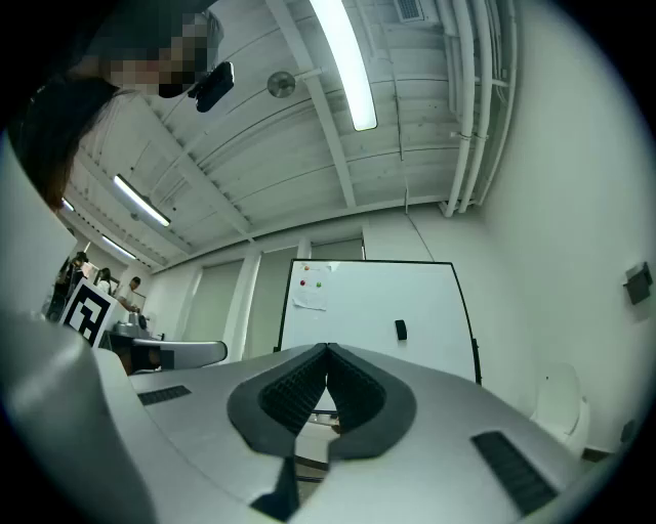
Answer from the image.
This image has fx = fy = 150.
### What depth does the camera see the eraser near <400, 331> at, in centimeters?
76.7

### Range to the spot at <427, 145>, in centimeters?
122.8

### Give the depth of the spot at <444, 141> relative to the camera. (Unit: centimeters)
114.5

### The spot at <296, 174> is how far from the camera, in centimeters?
164.2

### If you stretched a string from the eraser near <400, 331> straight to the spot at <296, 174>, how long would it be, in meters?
1.846

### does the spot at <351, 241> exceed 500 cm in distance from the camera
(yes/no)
no

